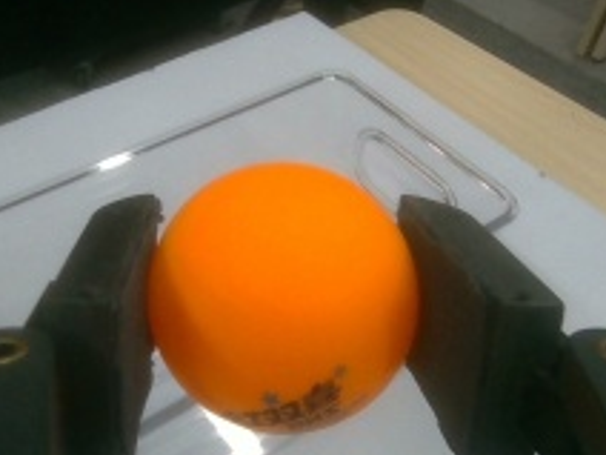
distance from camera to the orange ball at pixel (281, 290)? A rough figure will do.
About 79 mm
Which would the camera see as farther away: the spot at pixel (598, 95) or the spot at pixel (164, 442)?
The spot at pixel (598, 95)
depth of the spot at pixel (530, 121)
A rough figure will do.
About 407 mm
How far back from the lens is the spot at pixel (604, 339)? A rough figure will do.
About 73 mm
